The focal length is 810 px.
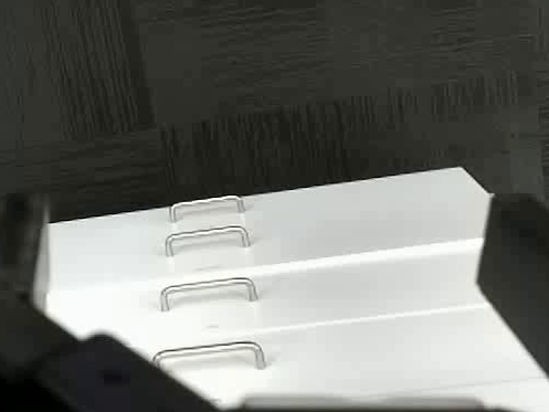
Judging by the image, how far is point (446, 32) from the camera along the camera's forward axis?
133.3 centimetres

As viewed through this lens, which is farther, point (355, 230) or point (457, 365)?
point (355, 230)

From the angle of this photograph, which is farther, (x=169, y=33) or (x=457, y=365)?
(x=169, y=33)

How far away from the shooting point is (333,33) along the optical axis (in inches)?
51.77

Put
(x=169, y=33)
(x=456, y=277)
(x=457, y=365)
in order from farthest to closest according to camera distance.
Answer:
(x=169, y=33), (x=456, y=277), (x=457, y=365)

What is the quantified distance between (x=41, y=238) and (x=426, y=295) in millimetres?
818

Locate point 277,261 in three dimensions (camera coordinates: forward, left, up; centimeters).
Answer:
(104.8, -0.1, -6.9)

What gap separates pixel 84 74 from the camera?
4.262ft

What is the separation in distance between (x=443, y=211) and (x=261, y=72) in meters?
0.374

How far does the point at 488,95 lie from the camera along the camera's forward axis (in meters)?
1.374

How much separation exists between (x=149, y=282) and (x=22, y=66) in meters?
0.484

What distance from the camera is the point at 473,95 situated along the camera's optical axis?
1.372 m

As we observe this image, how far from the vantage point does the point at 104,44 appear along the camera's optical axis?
1.284 meters

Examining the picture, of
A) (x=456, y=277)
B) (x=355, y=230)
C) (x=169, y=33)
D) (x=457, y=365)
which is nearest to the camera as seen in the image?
(x=457, y=365)

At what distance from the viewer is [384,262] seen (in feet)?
3.328

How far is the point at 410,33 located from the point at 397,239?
408 millimetres

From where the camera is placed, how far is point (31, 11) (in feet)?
4.119

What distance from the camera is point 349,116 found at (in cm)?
136.6

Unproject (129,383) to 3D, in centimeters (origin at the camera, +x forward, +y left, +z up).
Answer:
(9.1, 1.6, -2.0)

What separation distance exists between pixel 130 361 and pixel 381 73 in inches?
50.63

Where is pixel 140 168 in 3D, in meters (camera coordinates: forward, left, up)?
(1.364, 0.226, 0.063)

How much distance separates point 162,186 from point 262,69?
0.852 ft

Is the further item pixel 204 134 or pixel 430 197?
pixel 204 134
